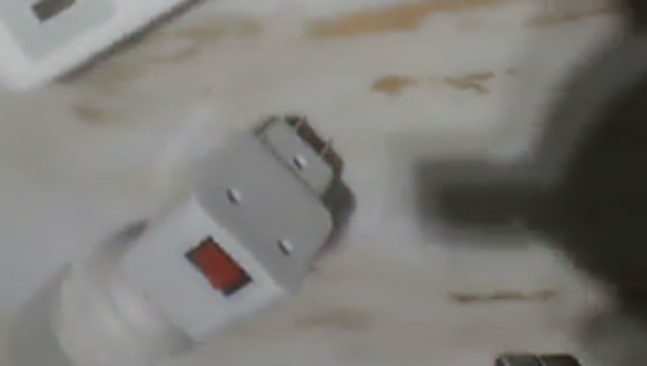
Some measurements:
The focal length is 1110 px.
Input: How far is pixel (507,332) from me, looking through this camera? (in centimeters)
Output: 40 cm.
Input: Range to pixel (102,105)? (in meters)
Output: 0.39 m.
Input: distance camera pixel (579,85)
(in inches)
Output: 15 in.
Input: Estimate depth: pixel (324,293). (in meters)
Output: 0.40 m.
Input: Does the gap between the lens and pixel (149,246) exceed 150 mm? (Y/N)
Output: Y.
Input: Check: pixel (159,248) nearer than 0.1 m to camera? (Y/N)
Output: N.
